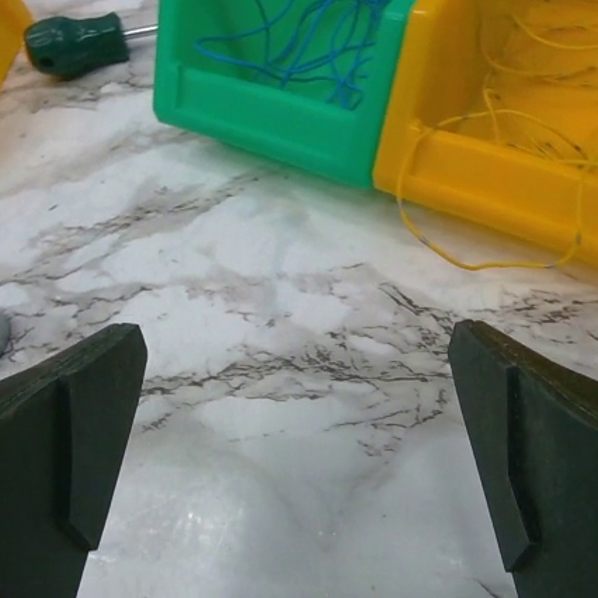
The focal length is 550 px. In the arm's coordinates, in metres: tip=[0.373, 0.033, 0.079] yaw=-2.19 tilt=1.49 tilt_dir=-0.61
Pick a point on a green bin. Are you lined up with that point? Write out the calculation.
Green bin: pixel (273, 107)
Going straight down, the gripper lands at: (331, 421)
Gap right in the image ≈ -0.014 m
Gap up in the image ≈ 0.120 m
Image right, in the arm's axes = (cos(yaw), sin(yaw)) = (cos(-2.19), sin(-2.19)) = (-0.580, -0.814)
Image up, in the arm's axes = (-sin(yaw), cos(yaw)) = (0.814, -0.580)
Move = gap right · image right + gap up · image up = -0.014 · (-0.580, -0.814) + 0.120 · (0.814, -0.580) = (0.106, -0.058) m
Goal = tip + move = (0.373, 0.033) + (0.106, -0.058) = (0.479, -0.025) m
Distance to move = √(0.106² + (-0.058)²) = 0.121 m
Lined up (within 0.02 m)? 0.121 ≥ 0.02, so no
